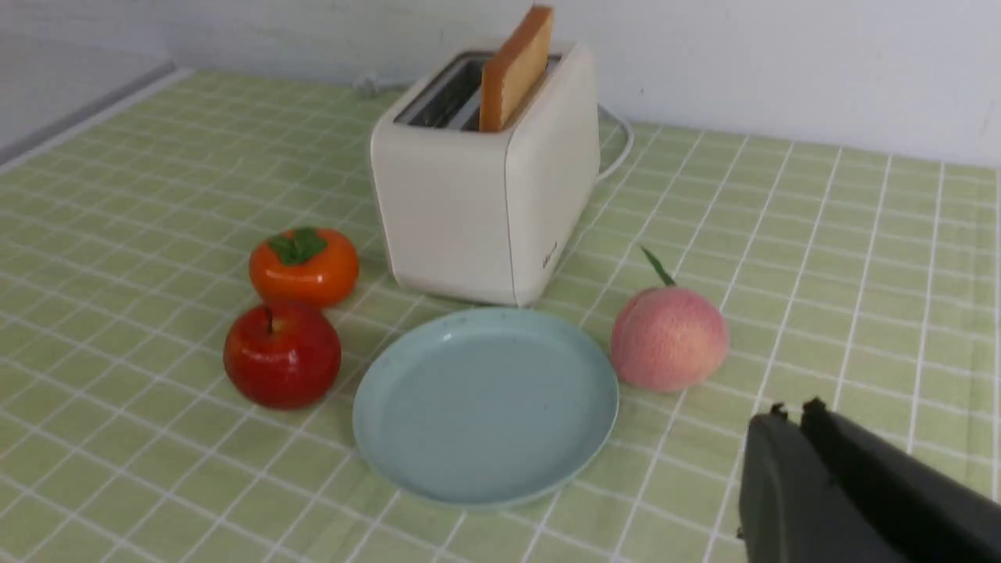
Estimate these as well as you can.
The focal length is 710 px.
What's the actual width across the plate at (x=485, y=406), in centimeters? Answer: 19.0
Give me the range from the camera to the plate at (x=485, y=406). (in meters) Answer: 0.522
